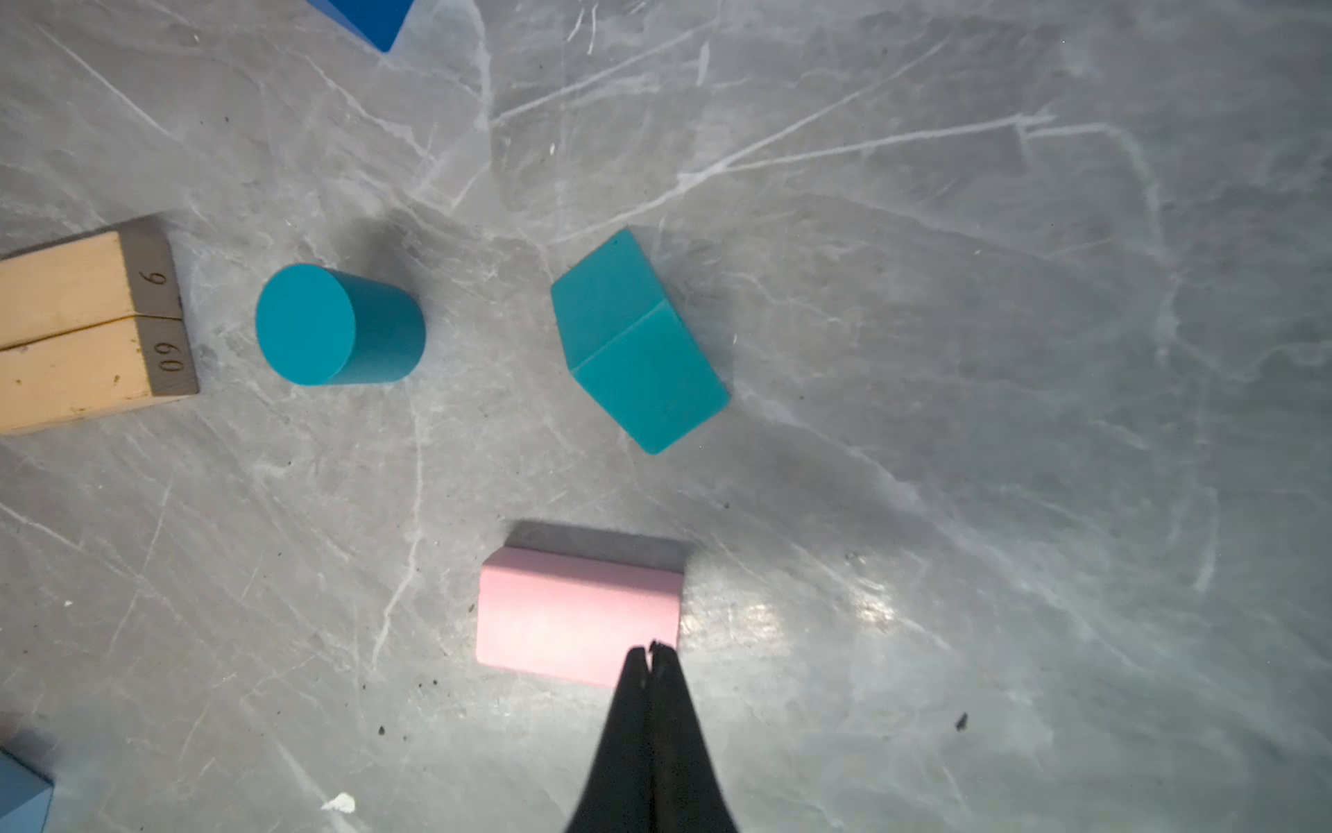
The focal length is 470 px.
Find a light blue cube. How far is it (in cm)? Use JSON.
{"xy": [635, 359], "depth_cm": 11.9}
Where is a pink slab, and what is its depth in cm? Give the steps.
Position in the image: (566, 611)
Endpoints: (478, 604), (677, 635)
Apparent span = √((677 − 478)² + (635 − 604)²) = 201 px
True span ≈ 5.9 cm
Depth = focal length × true span / apparent span = 470 × 5.9 / 201 = 13.8 cm
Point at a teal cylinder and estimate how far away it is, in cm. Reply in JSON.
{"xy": [339, 327], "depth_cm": 12.1}
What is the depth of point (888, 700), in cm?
14.0
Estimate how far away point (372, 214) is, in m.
0.150
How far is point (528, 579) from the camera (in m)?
0.136
